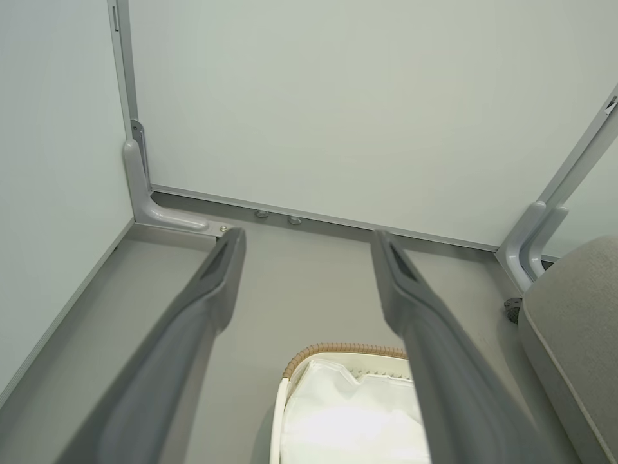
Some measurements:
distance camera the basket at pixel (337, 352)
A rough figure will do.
About 18 inches.

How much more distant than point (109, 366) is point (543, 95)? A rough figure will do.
About 5 inches.

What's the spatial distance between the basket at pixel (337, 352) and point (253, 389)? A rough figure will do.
About 7 inches.

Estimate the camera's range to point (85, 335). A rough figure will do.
About 21 inches.

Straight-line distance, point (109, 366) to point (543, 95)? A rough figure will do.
About 37 inches.

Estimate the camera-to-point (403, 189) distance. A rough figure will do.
About 29 inches.

